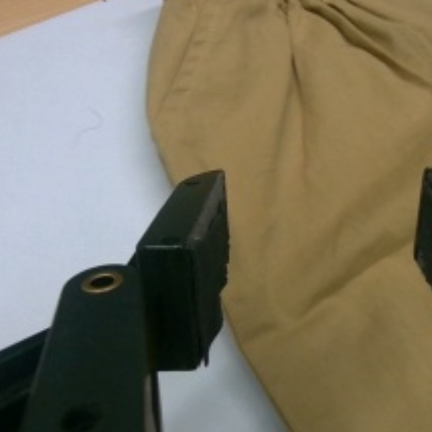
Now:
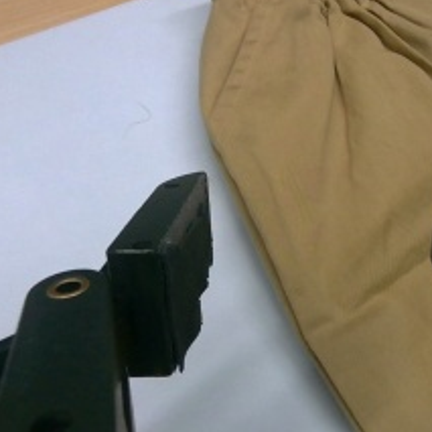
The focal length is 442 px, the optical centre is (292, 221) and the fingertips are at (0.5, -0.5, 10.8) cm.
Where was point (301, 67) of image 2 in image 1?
[253, 67]
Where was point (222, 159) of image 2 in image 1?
[165, 165]
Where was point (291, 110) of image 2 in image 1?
[242, 111]
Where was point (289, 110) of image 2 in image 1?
[239, 111]
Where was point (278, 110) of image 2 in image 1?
[229, 112]
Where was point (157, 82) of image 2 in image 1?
[108, 87]
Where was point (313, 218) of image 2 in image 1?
[262, 221]
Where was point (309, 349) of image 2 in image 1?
[247, 360]
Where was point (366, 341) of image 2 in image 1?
[310, 348]
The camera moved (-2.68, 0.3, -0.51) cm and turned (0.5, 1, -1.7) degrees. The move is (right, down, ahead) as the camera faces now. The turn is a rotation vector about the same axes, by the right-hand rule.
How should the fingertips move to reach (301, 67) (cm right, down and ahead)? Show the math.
Same point in image 1: (253, 67)
Lens distortion: small
Corrected for the turn = (253, 67) rotated by (-0.5, -1, 1.7) degrees = (250, 70)
Shift in x = 250 - 301 = -51 px
Pixels from centre = 250 - 292 = -42 px
Depth = (focal length × move right - pixels from centre × move ahead) / shift = (442 × (-2.68) - (-42) × (-0.51)) / (-51) = (-1184.56 - 21.42) / (-51) = -1205.98 / (-51) = 23.6 cm
Right of the camera = (x - centre x) × depth / focal length = (301 - 292) × 23.6 / 442 = 0.5 cm
Down from the camera = (y - centre y) × depth / focal length = (67 - 221) × 23.6 / 442 = -8.2 cm
From the fingertips = (right, down, depth) - fingertips = (0.5, -8.2, 23.6) - (0.5, -0.5, 10.8) = (0.0, -7.7, 12.8) cm
Would the fingertips close on that exact spot? no
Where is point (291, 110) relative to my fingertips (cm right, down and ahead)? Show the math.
Same point in image 1: (242, 111)
Lens distortion: small
Corrected for the turn = (242, 111) rotated by (-0.5, -1, 1.7) degrees = (238, 113)
Shift in x = 238 - 291 = -53 px
Pixels from centre = 238 - 292 = -54 px
Depth = (focal length × move right - pixels from centre × move ahead) / shift = (442 × (-2.68) - (-54) × (-0.51)) / (-53) = (-1184.56 - 27.54) / (-53) = -1212.1 / (-53) = 22.9 cm
Right of the camera = (x - centre x) × depth / focal length = (291 - 292) × 22.9 / 442 = -0.1 cm
Down from the camera = (y - centre y) × depth / focal length = (110 - 221) × 22.9 / 442 = -5.8 cm
From the fingertips = (right, down, depth) - fingertips = (-0.1, -5.8, 22.9) - (0.5, -0.5, 10.8) = (-0.6, -5.3, 12.1) cm
Would the fingertips close on that exact spot? no
